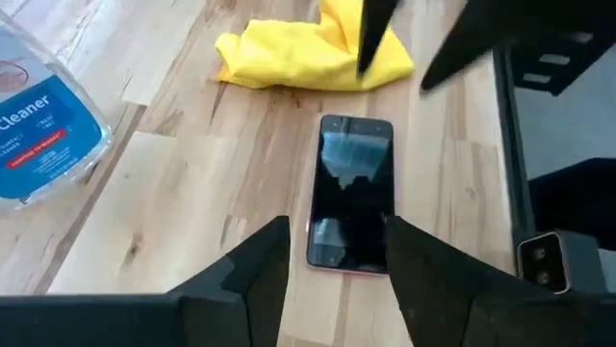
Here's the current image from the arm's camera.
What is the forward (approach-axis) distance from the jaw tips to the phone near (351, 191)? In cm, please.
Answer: Roughly 15.9 centimeters
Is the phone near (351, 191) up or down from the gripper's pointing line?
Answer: Down
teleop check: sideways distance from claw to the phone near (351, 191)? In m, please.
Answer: 0.026 meters to the right
